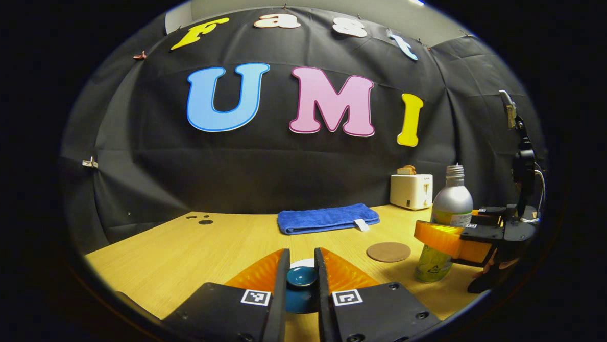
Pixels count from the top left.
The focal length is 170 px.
Input: What's the distance from my viewpoint to the teal teacup lid at <301, 277>?
Output: 9.1 cm
Input: the wooden table at <179, 253> vs the white toaster at <411, 190>, which is further away
Output: The white toaster
Input: Is distance camera to the round brown coaster at <388, 252> smaller than 50 cm?
Output: Yes
Input: The spot at <366, 109> and the folded blue towel at <326, 217>: which one is nearer to the camera?
Output: The folded blue towel at <326, 217>
